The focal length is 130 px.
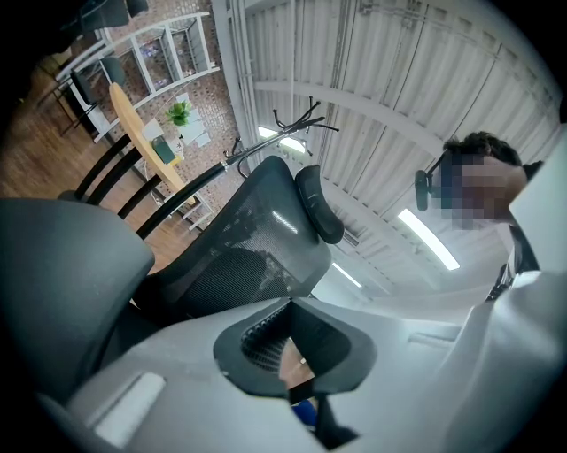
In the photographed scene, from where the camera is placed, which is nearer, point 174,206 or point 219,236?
point 219,236

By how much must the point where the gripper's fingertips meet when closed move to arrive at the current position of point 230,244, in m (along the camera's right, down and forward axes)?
(-0.136, -0.016, 0.181)

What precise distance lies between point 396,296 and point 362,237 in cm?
206.5

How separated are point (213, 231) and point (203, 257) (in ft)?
0.194

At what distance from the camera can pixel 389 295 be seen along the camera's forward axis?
3.023 metres

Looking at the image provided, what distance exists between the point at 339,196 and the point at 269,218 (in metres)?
2.504

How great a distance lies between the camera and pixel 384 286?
3047mm

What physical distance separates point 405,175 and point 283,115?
7.315ft

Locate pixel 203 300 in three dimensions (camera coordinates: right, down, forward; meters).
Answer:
(-0.178, 0.153, 0.238)

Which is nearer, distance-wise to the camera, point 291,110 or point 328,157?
point 291,110

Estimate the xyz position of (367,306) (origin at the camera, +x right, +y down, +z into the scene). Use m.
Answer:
(2.620, 2.564, 3.637)

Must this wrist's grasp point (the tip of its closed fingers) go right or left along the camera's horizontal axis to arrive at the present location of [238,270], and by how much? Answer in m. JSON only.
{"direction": "left", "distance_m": 0.123}

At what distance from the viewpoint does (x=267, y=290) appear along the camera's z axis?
14.27 inches

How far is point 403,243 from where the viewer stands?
2.037 metres

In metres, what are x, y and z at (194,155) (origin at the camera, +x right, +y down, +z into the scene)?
(-1.935, -1.537, 2.269)

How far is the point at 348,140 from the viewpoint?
5.682 feet

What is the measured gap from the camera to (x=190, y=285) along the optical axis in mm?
223

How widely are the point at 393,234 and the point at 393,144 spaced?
1.575 m

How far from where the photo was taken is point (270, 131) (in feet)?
6.579

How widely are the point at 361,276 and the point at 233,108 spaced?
5323 millimetres

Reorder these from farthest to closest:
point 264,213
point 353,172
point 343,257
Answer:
point 343,257 > point 353,172 > point 264,213

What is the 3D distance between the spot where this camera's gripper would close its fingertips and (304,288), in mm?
418

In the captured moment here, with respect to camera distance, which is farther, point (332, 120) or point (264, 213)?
point (332, 120)

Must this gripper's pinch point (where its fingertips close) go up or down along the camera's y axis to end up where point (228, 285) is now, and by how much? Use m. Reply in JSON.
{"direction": "down", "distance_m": 0.078}

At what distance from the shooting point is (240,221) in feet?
1.009

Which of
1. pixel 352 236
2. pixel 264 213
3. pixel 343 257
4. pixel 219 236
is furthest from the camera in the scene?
pixel 343 257

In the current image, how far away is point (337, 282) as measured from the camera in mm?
3978
